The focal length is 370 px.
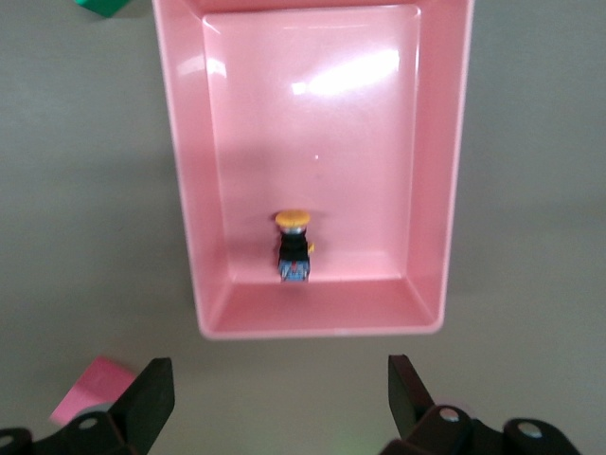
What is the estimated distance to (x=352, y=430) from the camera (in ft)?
1.750

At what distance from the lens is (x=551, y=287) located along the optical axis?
45.5 centimetres

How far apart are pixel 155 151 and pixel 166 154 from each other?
12mm

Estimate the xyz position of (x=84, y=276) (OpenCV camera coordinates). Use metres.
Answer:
(-0.275, 0.059, 0.453)

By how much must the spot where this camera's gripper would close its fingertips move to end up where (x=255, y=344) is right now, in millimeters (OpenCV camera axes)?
(-56, 93, 322)

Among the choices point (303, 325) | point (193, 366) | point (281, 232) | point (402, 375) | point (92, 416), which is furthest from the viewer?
point (193, 366)

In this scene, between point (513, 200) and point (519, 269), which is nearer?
point (513, 200)

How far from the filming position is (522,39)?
36.4 cm

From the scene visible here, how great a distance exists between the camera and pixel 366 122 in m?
0.392

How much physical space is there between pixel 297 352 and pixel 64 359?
1.042 ft

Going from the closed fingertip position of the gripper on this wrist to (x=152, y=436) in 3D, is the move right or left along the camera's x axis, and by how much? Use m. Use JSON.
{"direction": "left", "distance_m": 0.044}

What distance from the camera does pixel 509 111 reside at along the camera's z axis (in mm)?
387

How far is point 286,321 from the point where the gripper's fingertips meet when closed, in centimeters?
22.0

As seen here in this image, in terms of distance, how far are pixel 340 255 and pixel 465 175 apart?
0.169 metres

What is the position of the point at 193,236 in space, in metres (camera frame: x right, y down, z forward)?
(-0.103, 0.007, 0.340)

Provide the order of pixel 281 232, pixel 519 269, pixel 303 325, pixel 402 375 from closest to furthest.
1. pixel 402 375
2. pixel 303 325
3. pixel 281 232
4. pixel 519 269

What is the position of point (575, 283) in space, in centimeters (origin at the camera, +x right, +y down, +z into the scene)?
(33.7, 6.9, 45.3)

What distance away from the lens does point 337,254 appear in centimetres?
44.4

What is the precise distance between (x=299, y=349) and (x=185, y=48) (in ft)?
1.225

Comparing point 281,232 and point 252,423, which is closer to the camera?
point 281,232

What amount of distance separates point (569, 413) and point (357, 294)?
38.3 centimetres

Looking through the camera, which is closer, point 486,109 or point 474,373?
point 486,109

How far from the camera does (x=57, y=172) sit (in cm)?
41.0

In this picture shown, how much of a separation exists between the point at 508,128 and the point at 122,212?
0.444 m

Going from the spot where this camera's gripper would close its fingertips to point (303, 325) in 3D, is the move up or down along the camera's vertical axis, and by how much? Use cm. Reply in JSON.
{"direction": "down", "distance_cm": 3.9}

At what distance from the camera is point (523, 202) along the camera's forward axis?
0.419 metres

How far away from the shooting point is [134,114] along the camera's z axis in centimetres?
39.0
